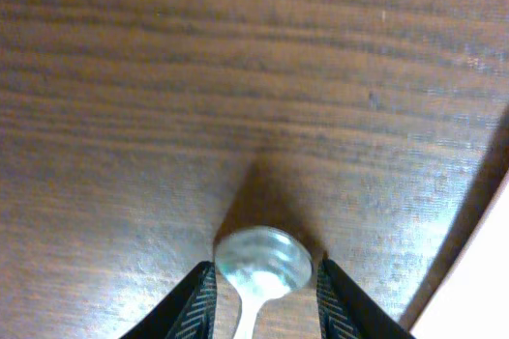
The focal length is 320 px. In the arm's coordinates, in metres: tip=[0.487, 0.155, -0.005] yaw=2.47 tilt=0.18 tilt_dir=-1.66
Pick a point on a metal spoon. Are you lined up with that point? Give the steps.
Metal spoon: at (262, 260)
Where the gripper would land: (266, 273)
Offset right in the picture ~ -0.001 m
Offset up in the picture ~ 0.004 m
Picture right, in the arm's axes = (cos(yaw), sin(yaw)) = (cos(2.47), sin(2.47)) = (-0.783, 0.622)
Picture up, in the arm's axes = (-sin(yaw), cos(yaw)) = (-0.622, -0.783)
Move = offset right * picture right + offset up * picture up = -0.001 * (-0.783, 0.622) + 0.004 * (-0.622, -0.783) = (-0.002, -0.004) m
New position = tip + move = (0.487, 0.155) + (-0.002, -0.004) = (0.485, 0.151) m
Distance to move = sqrt((-0.002)**2 + (-0.004)**2) = 0.004 m
Lined up (within 0.02 m)? 0.004 < 0.02, so yes
